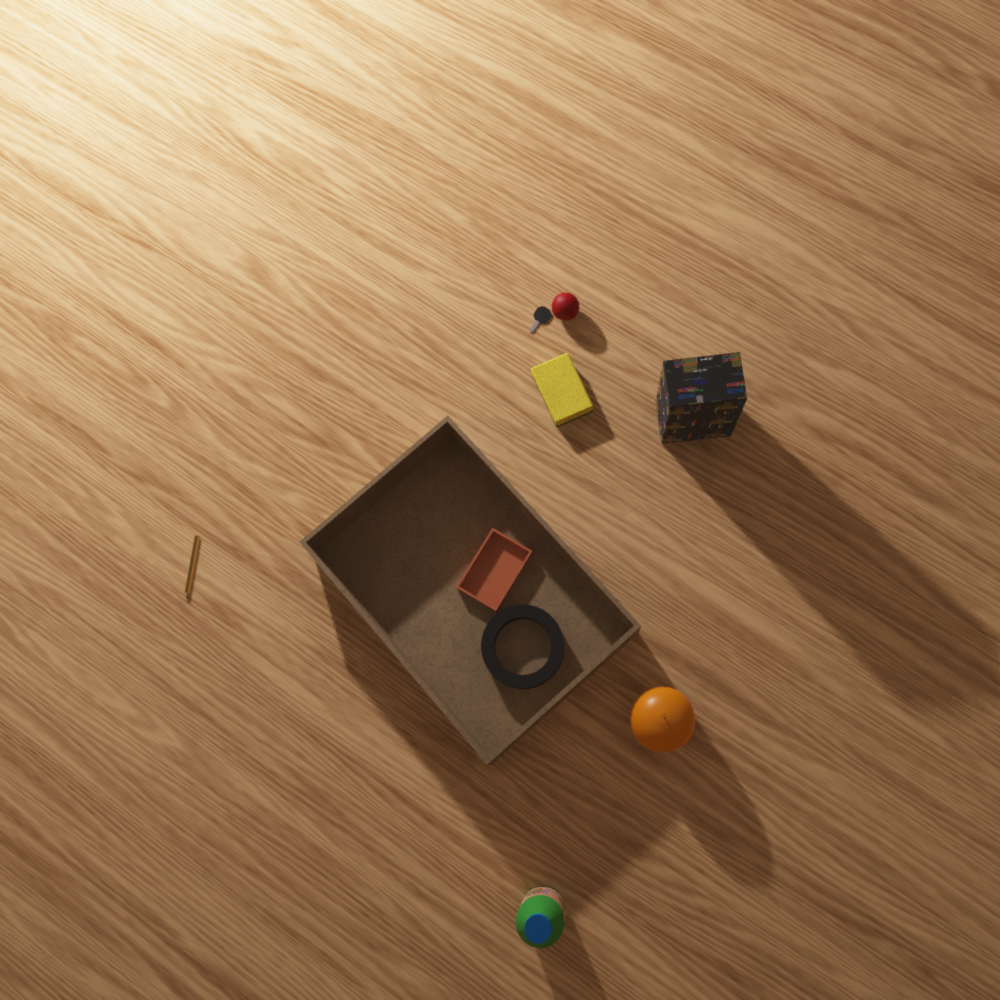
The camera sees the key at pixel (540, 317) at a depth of 1.59 m.
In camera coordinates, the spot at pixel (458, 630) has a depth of 1.49 m.
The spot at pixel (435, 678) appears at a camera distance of 1.48 m.
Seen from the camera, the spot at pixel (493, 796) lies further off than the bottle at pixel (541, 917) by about 0.21 m.
